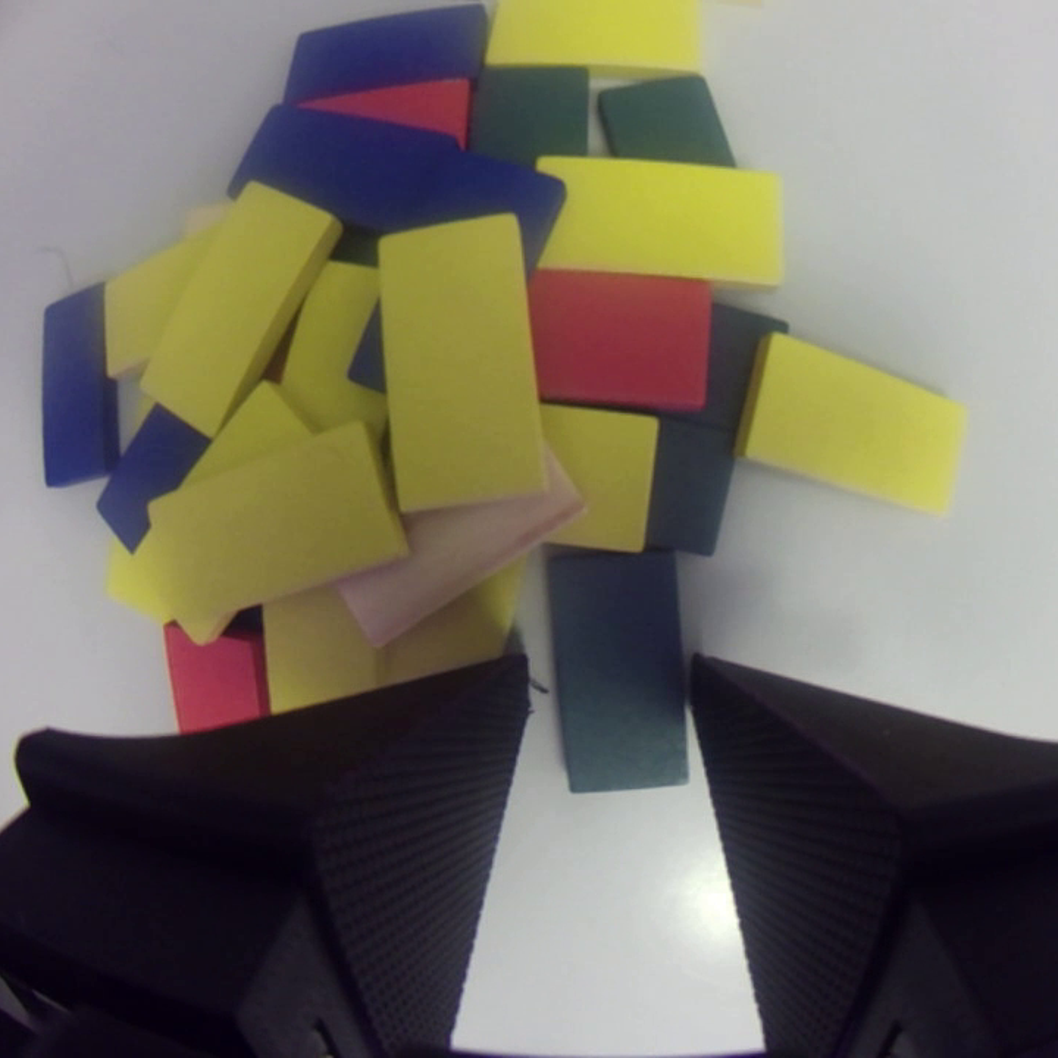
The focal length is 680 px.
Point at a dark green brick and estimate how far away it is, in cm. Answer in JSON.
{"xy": [614, 634], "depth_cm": 11.1}
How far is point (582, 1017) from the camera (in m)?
0.116
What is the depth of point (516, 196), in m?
0.097
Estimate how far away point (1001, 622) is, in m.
0.117
